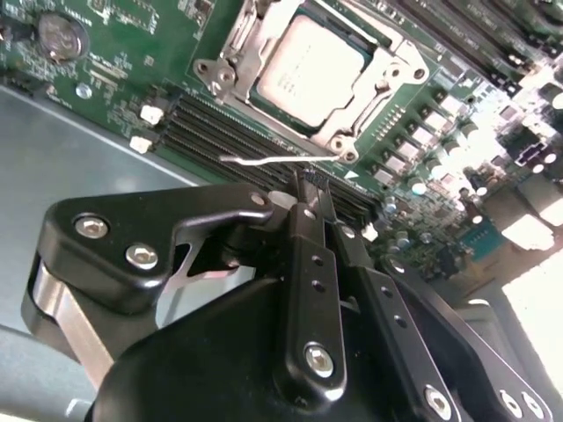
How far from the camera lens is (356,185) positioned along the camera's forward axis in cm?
21.6

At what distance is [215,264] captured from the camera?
0.361 feet

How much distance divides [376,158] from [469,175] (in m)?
0.057

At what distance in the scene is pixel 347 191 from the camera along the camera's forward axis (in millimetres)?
218

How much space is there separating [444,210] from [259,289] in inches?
7.00

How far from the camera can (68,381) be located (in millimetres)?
112

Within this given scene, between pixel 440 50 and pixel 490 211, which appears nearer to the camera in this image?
pixel 440 50

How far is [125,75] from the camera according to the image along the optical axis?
185mm

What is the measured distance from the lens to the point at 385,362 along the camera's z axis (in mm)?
74

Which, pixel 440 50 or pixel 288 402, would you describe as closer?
pixel 288 402

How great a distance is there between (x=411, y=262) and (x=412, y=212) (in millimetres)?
47

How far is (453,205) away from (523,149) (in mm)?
52

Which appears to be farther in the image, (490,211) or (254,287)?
(490,211)

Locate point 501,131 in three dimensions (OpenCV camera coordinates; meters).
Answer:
(0.121, -0.042, 0.188)

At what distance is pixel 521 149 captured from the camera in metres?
0.184

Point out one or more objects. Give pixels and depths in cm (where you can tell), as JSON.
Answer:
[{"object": "thin wire locking lever", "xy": [264, 160]}, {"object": "silvery cpu cover", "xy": [264, 106], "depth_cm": 18.6}, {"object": "green motherboard", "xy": [132, 53], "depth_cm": 17.7}]

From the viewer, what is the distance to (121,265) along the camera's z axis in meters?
0.069

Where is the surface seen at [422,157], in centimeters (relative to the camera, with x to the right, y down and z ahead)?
(8.3, -2.9, 20.2)
